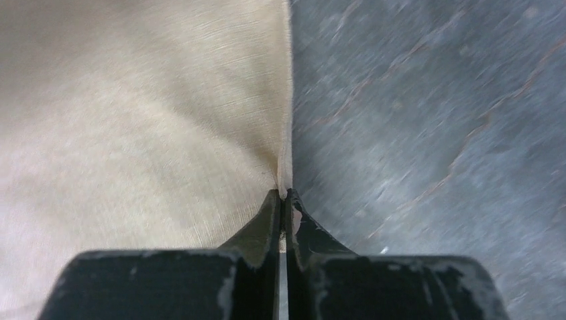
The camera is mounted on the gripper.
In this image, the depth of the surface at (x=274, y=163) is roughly 5.9 inches.
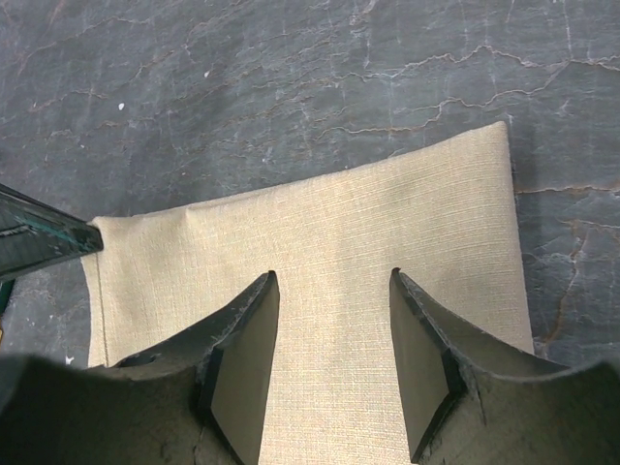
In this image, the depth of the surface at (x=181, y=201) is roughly 11.3 inches.
